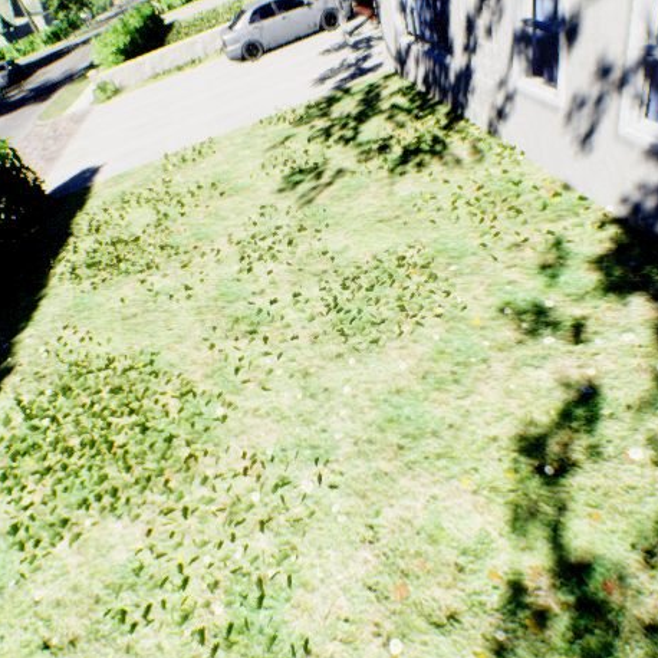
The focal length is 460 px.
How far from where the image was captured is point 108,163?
12.3 meters

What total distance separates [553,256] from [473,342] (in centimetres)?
149

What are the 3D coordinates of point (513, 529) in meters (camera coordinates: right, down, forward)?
(1.28, 1.38, 3.33)

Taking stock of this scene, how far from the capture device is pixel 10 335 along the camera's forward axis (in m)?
7.18

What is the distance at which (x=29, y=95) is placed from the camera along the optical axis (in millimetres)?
28004

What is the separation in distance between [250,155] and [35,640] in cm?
862

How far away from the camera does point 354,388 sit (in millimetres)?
4555

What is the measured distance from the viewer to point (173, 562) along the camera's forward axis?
3.85 m

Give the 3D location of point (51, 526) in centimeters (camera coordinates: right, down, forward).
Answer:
(-263, 185, 443)

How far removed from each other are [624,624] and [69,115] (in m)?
23.1

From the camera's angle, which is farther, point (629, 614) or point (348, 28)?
point (348, 28)

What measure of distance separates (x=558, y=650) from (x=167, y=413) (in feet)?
12.7

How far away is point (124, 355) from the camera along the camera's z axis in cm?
597

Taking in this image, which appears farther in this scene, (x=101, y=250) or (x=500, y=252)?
(x=101, y=250)

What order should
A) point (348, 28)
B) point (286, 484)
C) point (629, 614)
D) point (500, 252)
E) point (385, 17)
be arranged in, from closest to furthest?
point (629, 614) < point (286, 484) < point (500, 252) < point (385, 17) < point (348, 28)

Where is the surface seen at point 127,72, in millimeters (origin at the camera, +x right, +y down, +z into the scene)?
(-9108, -11583, 19736)

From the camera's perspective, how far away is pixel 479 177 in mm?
6551

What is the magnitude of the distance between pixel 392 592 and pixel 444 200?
16.1 ft

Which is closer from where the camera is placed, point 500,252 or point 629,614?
point 629,614

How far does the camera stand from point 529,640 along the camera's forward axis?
9.52 ft

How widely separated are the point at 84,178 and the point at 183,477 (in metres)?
10.6

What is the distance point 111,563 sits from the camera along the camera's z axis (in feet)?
13.1

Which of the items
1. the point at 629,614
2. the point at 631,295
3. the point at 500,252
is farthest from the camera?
the point at 500,252
